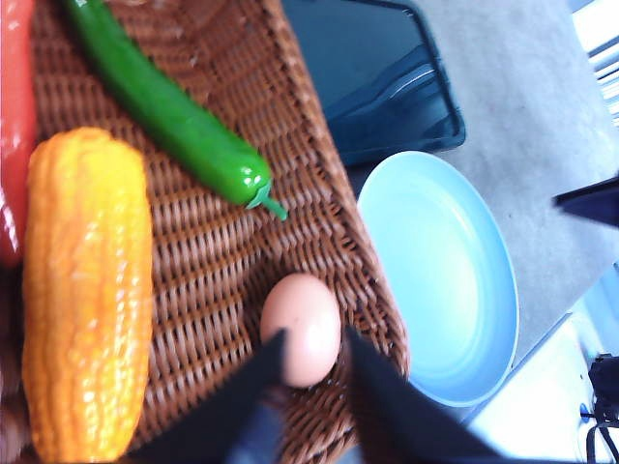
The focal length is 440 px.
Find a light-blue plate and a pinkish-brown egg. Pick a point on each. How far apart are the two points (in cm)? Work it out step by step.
Light-blue plate: at (435, 234), depth ≈ 39.1 cm
Pinkish-brown egg: at (300, 304), depth ≈ 22.9 cm
Difference in the image plane ≈ 11.8 cm
Depth difference = 39.1 - 22.9 = 16.2 cm
Distance = √(difference in the image plane² + depth difference²) = √(11.8² + 16.2²) = 20.0 cm
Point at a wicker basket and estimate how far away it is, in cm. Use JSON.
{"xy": [220, 253], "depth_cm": 25.0}
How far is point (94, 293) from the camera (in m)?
0.165
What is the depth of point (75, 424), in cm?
15.4
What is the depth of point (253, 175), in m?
0.234
